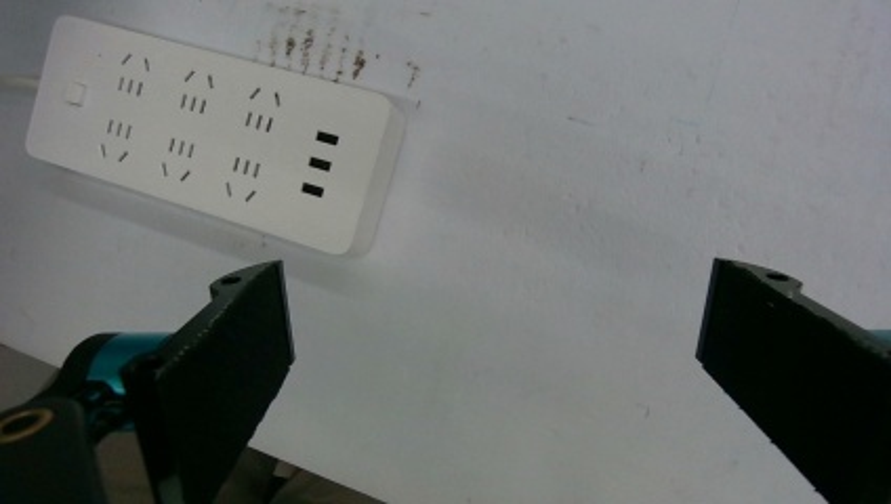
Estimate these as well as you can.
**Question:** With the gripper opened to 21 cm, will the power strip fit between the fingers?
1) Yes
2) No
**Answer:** 1

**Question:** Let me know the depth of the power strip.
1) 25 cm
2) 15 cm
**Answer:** 1

